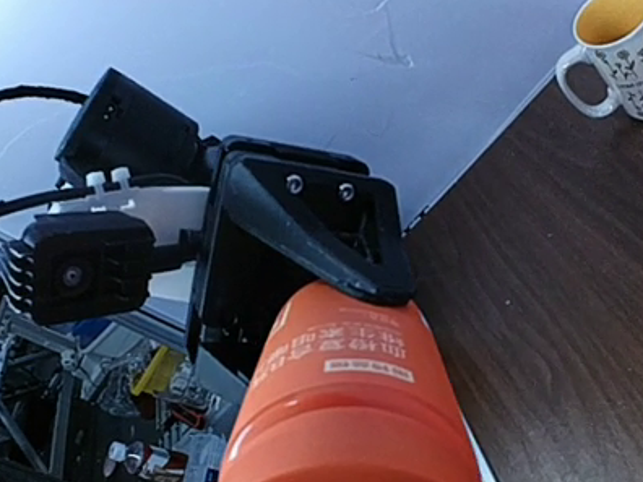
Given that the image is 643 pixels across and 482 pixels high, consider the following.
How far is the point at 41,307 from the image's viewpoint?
169 mm

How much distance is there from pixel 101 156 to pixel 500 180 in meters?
0.496

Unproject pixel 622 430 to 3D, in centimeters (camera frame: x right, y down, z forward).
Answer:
(24.2, 15.3, 38.1)

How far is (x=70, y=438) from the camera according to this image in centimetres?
359.5

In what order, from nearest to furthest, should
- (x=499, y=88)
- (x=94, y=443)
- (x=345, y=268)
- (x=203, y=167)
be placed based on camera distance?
1. (x=345, y=268)
2. (x=203, y=167)
3. (x=499, y=88)
4. (x=94, y=443)

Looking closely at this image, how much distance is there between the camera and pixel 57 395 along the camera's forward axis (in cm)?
382.8

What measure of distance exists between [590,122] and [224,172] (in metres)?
0.502

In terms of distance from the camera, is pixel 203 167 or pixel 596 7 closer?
pixel 203 167

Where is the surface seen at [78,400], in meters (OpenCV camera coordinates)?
(-1.894, 1.226, 3.884)

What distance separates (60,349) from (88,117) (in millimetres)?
1249

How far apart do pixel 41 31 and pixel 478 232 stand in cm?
55.4

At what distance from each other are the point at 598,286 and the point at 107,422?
11.700ft

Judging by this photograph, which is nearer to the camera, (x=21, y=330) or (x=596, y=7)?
(x=596, y=7)

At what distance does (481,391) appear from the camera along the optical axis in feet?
1.681

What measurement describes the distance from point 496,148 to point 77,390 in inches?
162.31

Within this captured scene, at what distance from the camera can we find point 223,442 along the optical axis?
30.26 inches

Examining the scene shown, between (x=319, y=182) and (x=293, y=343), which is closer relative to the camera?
(x=293, y=343)

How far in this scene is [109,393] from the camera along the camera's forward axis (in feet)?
3.397

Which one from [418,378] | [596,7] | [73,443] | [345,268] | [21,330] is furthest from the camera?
[73,443]

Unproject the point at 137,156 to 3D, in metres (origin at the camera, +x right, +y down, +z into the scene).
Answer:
(-0.089, -0.041, 0.255)

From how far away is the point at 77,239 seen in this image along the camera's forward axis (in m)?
0.171

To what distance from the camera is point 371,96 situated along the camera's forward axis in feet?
2.201

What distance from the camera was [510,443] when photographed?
45.7cm
